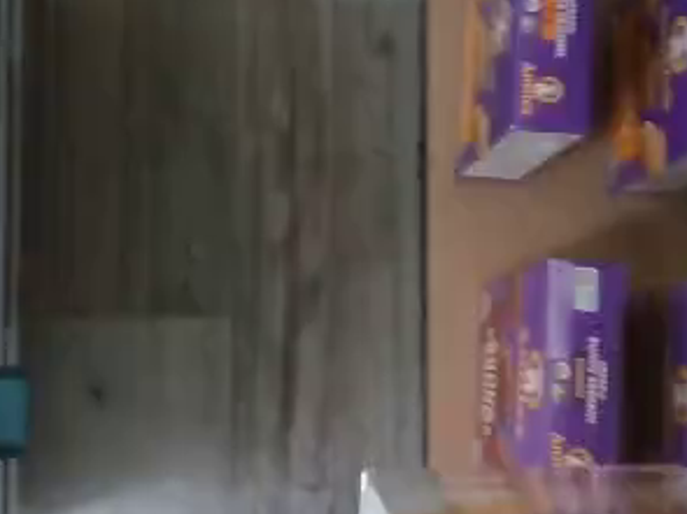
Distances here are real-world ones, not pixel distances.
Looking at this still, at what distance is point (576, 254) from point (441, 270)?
98mm

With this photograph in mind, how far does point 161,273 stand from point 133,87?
14.0 centimetres

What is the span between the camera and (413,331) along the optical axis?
3.430ft

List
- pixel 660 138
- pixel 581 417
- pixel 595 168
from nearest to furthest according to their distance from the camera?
pixel 581 417 → pixel 660 138 → pixel 595 168

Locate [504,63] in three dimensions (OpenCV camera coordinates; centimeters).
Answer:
(9.6, -11.5, 83.0)

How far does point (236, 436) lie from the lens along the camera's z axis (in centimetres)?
102.6

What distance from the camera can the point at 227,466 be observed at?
102.3cm

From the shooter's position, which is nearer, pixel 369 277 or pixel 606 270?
pixel 606 270

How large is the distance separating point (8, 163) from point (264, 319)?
33.3 cm

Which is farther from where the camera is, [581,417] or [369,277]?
[369,277]

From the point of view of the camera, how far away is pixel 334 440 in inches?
40.62

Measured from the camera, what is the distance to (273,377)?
1032mm

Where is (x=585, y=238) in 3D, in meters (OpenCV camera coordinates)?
(0.173, -0.013, 0.992)

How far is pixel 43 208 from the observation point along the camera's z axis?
1.03m

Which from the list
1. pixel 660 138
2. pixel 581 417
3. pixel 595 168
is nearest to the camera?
pixel 581 417

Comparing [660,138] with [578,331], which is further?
[660,138]

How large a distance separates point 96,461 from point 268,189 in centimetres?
23.0

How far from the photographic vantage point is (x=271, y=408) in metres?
1.03

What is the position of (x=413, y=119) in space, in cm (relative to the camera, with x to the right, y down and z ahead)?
(5.3, -10.5, 106.2)

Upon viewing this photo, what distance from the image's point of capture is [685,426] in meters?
0.81

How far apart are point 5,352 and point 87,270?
29.4cm

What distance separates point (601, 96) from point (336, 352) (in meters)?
0.27

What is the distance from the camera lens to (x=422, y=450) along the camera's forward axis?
1024 mm
